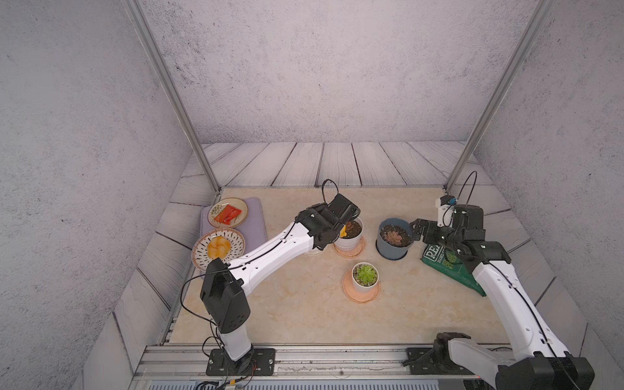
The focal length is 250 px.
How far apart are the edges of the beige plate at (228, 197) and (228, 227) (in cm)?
15.1
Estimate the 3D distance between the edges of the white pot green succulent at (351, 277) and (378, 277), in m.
0.09
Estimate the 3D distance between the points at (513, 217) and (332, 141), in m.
0.73
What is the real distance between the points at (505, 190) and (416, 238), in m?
0.46
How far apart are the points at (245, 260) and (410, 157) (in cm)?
93.4
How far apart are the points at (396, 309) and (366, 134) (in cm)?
69.5
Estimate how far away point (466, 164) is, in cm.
113.3
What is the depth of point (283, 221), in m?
1.10
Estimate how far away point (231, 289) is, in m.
0.43
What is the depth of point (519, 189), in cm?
83.8
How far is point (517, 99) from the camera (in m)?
0.83
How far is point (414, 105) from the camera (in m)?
0.95
